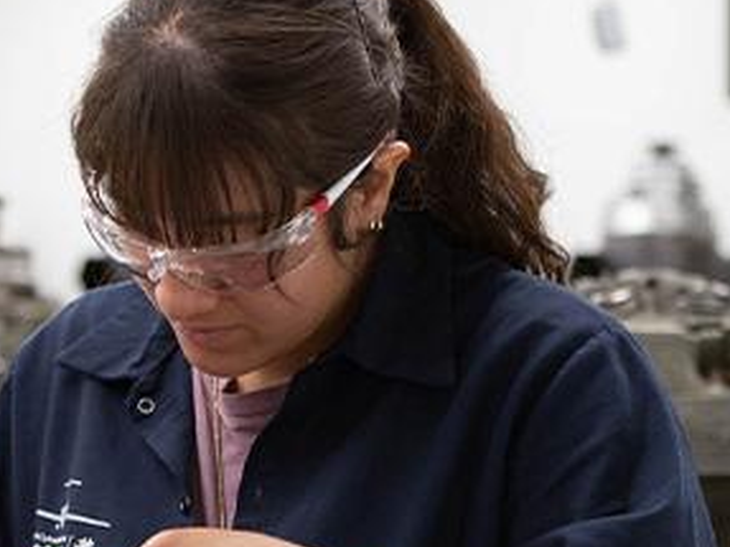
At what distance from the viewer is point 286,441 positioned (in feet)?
5.69

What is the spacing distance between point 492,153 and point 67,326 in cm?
33

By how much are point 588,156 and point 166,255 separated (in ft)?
19.8

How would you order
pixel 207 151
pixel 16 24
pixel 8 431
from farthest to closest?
pixel 16 24 > pixel 8 431 > pixel 207 151

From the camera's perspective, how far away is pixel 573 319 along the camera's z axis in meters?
1.68

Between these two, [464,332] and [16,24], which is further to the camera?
[16,24]

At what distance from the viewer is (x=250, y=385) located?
180 cm

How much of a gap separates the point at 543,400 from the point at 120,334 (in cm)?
33

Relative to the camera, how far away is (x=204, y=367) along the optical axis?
1721mm

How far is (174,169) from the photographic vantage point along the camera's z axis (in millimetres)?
1583

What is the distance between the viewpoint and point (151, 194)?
159cm

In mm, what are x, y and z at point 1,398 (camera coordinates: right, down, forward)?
(-250, 86, 1912)

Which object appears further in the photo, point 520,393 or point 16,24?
point 16,24

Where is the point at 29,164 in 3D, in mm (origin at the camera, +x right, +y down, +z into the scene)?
(-1102, -362, 9140)

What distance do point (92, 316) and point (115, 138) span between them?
1.04 feet

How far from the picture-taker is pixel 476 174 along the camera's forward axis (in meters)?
1.76

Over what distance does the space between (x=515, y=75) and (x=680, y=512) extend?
20.5ft

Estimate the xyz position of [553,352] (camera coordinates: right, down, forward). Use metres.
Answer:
(0.11, 0.05, 1.66)

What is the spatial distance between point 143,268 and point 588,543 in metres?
0.31

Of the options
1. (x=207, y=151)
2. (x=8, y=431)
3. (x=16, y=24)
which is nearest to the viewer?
(x=207, y=151)

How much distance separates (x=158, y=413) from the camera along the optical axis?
71.0 inches

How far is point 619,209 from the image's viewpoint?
591 cm
